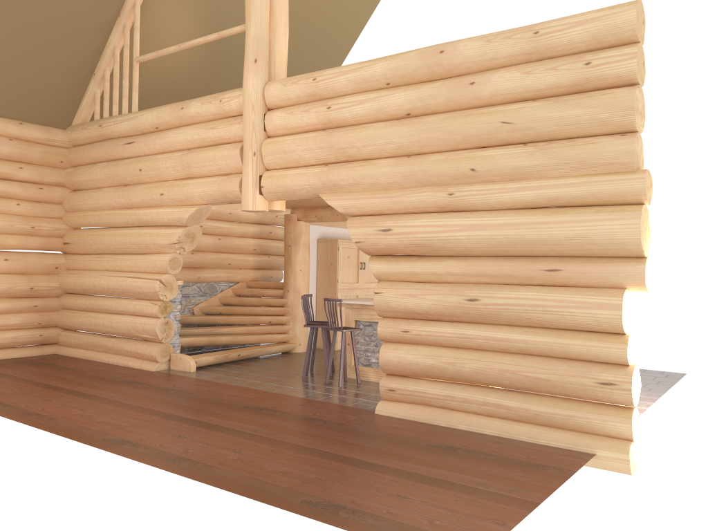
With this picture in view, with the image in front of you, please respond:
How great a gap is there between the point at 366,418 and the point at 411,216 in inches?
97.9

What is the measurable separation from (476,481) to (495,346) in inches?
75.4

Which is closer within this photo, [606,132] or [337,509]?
[337,509]

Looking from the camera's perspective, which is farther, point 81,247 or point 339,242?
point 339,242

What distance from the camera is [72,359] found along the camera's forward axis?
37.0 ft

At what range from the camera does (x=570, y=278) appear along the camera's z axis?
20.9ft

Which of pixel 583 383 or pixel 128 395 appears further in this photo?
pixel 128 395

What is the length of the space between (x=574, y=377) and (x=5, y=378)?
817 cm

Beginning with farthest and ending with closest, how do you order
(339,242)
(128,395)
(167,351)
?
1. (339,242)
2. (167,351)
3. (128,395)

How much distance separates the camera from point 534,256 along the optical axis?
6.68 meters

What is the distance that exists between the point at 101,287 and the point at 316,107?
215 inches

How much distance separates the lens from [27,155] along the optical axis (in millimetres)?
11408

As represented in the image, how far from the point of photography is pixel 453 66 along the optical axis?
7202 millimetres

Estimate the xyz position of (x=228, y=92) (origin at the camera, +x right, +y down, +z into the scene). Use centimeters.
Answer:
(-193, -265, 942)

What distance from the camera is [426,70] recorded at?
740 centimetres

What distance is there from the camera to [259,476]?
17.0ft

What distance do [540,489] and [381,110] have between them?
485 cm

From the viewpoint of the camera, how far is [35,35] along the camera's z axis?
10540 mm

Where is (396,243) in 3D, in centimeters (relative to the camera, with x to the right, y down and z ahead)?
(52, -27, 747)

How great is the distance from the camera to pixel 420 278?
24.4 ft

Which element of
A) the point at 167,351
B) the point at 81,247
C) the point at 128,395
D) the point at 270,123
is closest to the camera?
the point at 128,395

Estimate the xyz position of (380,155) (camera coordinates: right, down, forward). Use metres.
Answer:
(0.34, -1.40, 7.80)

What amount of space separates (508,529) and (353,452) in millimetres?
2013
